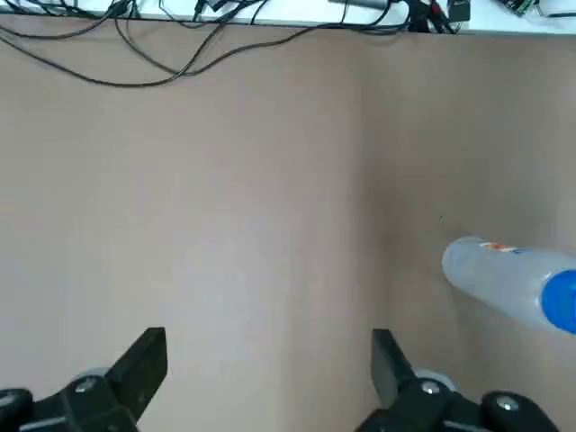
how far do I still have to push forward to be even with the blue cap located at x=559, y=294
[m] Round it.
That'd be 0.19 metres.

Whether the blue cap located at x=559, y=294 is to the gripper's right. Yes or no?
Yes.

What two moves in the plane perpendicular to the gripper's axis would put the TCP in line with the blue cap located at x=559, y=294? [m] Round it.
It's 0.28 metres to the right and 0.05 metres down in the gripper's frame.

